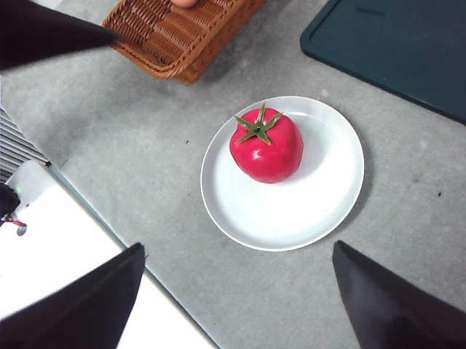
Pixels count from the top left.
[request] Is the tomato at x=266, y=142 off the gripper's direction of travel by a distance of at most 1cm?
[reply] no
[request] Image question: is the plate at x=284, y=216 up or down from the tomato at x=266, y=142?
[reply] down
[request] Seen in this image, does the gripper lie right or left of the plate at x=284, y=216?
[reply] left
